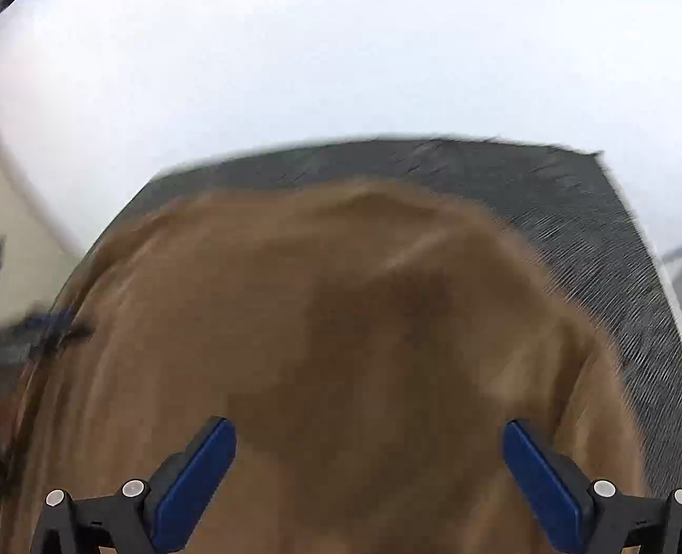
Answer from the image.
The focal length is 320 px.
Depth to point 147,390, please. No need to be exact.
20 centimetres
In terms of distance from the camera, does point 222,204 exceed point 628,465?
yes
what is distance of point 248,220 to the camera
No need to be exact.
31 centimetres
Which is the far one, point 129,130 or point 359,212?
point 129,130
At what distance from the camera does point 93,331 appear? No need to be exact.
25 centimetres
